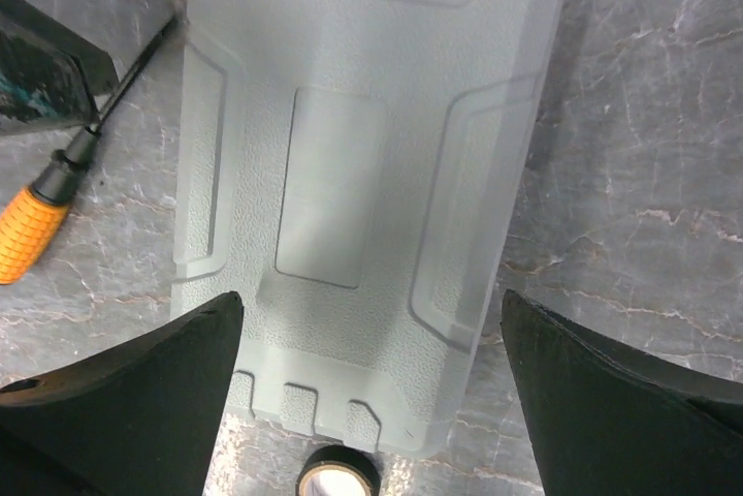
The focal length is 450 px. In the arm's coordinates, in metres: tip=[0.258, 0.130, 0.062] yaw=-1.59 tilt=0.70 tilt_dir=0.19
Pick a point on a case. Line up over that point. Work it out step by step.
Case: at (369, 309)
Going straight down, the gripper lands at: (373, 296)
Gap right in the picture ≈ -0.001 m
Gap up in the picture ≈ -0.005 m
Picture right, in the arm's axes = (cos(yaw), sin(yaw)) = (cos(-1.59), sin(-1.59)) = (-0.019, -1.000)
Picture up, in the arm's axes = (-sin(yaw), cos(yaw)) = (1.000, -0.019)
Move = gap right × picture right + gap up × picture up = -0.001 × (-0.019, -1.000) + (-0.005) × (1.000, -0.019) = (-0.005, 0.001) m
New position = tip + move = (0.258, 0.130) + (-0.005, 0.001) = (0.253, 0.131) m
Distance to move = √((-0.005)² + 0.001²) = 0.005 m
Lined up already (within 0.02 m)? 0.005 < 0.02, so yes
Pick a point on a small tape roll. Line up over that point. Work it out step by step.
Small tape roll: at (340, 477)
Going straight down, the gripper lands at: (373, 296)
Gap right in the picture ≈ -0.024 m
Gap up in the picture ≈ -0.107 m
Picture right, in the arm's axes = (cos(yaw), sin(yaw)) = (cos(-1.59), sin(-1.59)) = (-0.019, -1.000)
Picture up, in the arm's axes = (-sin(yaw), cos(yaw)) = (1.000, -0.019)
Move = gap right × picture right + gap up × picture up = -0.024 × (-0.019, -1.000) + (-0.107) × (1.000, -0.019) = (-0.107, 0.026) m
New position = tip + move = (0.258, 0.130) + (-0.107, 0.026) = (0.151, 0.156) m
Distance to move = √((-0.107)² + 0.026²) = 0.110 m
Lined up already (within 0.02 m)? 0.110 ≥ 0.02, so no
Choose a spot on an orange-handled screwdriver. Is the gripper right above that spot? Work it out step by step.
Orange-handled screwdriver: at (22, 234)
Going straight down, the gripper lands at: (373, 296)
Gap right in the picture ≈ -0.175 m
Gap up in the picture ≈ 0.012 m
Picture right, in the arm's axes = (cos(yaw), sin(yaw)) = (cos(-1.59), sin(-1.59)) = (-0.019, -1.000)
Picture up, in the arm's axes = (-sin(yaw), cos(yaw)) = (1.000, -0.019)
Move = gap right × picture right + gap up × picture up = -0.175 × (-0.019, -1.000) + 0.012 × (1.000, -0.019) = (0.015, 0.175) m
New position = tip + move = (0.258, 0.130) + (0.015, 0.175) = (0.273, 0.305) m
Distance to move = √(0.015² + 0.175²) = 0.176 m
Lined up (within 0.02 m)? 0.176 ≥ 0.02, so no
